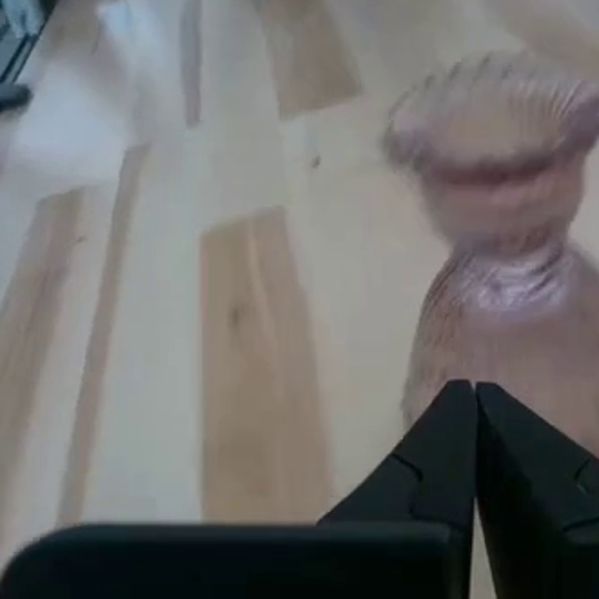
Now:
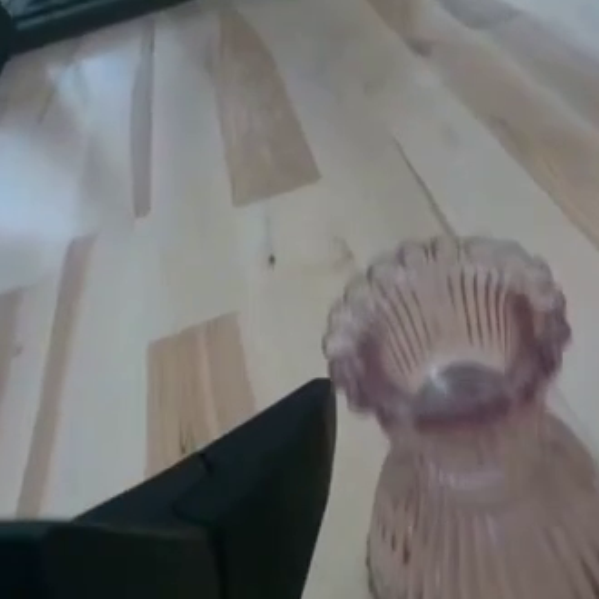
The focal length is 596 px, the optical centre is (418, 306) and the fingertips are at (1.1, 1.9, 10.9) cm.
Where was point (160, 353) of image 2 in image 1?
[212, 240]
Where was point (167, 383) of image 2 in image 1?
[219, 266]
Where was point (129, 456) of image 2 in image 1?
[185, 326]
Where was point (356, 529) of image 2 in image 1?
[393, 384]
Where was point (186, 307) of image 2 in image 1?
[236, 201]
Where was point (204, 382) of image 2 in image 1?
[252, 264]
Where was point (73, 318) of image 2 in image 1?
[130, 213]
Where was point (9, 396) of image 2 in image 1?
[74, 276]
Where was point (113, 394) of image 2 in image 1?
[169, 275]
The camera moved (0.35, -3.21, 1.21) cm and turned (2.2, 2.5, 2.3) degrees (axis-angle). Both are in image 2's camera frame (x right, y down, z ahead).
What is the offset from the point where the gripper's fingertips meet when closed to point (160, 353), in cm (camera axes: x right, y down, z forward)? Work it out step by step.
In image 1: (212, 240)
Lens distortion: small
Without the rotation = (212, 240) rotated by (-2.2, -2.5, -2.3) degrees = (181, 271)
Disparity in y = 271 − 353 = -82 px
Pixels from centre = 271 − 306 = -35 px
Depth = (focal length × move down − pixels from centre × move ahead) / disparity = (596 × (-3.21) − (-35) × 1.21) / (-82) = (-1913.16 − (-42.35)) / (-82) = -1870.81 / (-82) = 22.8 cm
Right of the camera = (x − centre x) × depth / focal length = (160 − 418) × 22.8 / 596 = -9.9 cm
Down from the camera = (y − centre y) × depth / focal length = (353 − 306) × 22.8 / 596 = 1.8 cm
Offset = (right, down, depth) − fingertips = (-9.9, 1.8, 22.8) − (1.1, 1.9, 10.9) = (-11.0, -0.1, 11.9) cm
Between the fingers? no
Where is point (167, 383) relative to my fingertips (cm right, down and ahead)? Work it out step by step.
In image 1: (219, 266)
Lens distortion: small
Without the rotation = (219, 266) rotated by (-2.2, -2.5, -2.3) degrees = (189, 297)
Disparity in y = 297 − 383 = -86 px
Pixels from centre = 297 − 306 = -9 px
Depth = (focal length × move down − pixels from centre × move ahead) / disparity = (596 × (-3.21) − (-9) × 1.21) / (-86) = (-1913.16 − (-10.89)) / (-86) = -1902.27 / (-86) = 22.1 cm
Right of the camera = (x − centre x) × depth / focal length = (167 − 418) × 22.1 / 596 = -9.3 cm
Down from the camera = (y − centre y) × depth / focal length = (383 − 306) × 22.1 / 596 = 2.9 cm
Offset = (right, down, depth) − fingertips = (-9.3, 2.9, 22.1) − (1.1, 1.9, 10.9) = (-10.4, 1.0, 11.2) cm
Between the fingers? no
